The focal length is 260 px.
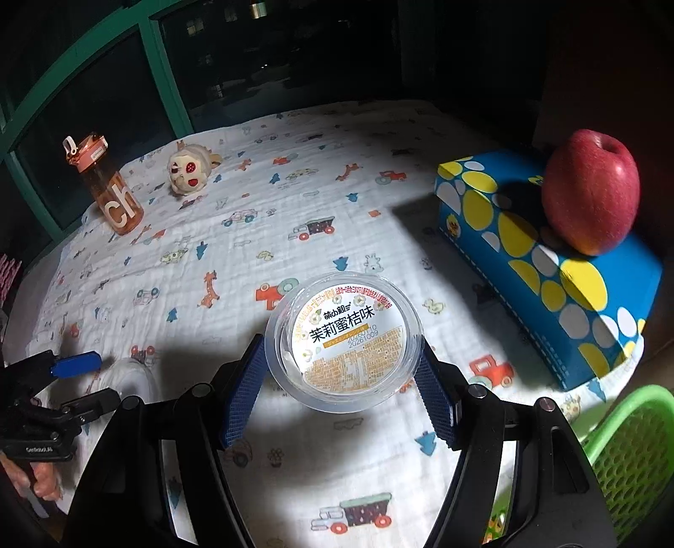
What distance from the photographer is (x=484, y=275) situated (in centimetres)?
21.9

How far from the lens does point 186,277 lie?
0.284 meters

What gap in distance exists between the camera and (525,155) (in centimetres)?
21.2

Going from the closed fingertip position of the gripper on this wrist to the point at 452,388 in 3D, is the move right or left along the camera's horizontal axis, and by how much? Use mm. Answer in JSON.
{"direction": "right", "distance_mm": 36}

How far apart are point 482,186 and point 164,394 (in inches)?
13.67

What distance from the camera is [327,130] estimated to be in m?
0.494

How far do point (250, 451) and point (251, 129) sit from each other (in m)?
0.626

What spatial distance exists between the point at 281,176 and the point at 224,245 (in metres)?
0.154

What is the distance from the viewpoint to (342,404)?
9.8 centimetres

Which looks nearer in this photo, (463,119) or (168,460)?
(168,460)

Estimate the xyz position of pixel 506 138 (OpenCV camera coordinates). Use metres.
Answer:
(0.344, -0.274, 0.398)

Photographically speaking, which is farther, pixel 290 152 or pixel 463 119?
pixel 463 119

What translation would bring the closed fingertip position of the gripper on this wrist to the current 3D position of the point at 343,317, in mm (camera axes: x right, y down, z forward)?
(1, -15, -9)

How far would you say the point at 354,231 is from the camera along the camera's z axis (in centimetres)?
29.1

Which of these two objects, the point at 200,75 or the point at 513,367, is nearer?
the point at 513,367

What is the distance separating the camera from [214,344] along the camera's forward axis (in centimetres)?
22.4

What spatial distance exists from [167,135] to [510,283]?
0.731 metres

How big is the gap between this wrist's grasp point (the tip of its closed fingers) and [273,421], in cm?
10.6

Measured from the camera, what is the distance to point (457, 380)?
0.259 feet

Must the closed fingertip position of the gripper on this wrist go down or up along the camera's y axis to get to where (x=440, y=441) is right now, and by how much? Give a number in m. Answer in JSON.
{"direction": "down", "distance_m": 0.083}

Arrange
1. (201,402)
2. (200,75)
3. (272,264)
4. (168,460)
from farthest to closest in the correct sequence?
(200,75), (272,264), (168,460), (201,402)

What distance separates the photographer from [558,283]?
125mm

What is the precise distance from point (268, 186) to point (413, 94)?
20.31 inches

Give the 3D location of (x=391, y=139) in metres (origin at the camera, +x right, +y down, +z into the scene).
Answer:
(0.099, -0.249, 0.436)

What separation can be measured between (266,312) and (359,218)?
15.1cm

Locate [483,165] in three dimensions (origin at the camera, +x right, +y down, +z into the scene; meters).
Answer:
(0.136, -0.100, 0.203)

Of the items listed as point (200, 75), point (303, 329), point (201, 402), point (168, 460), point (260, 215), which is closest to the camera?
point (201, 402)
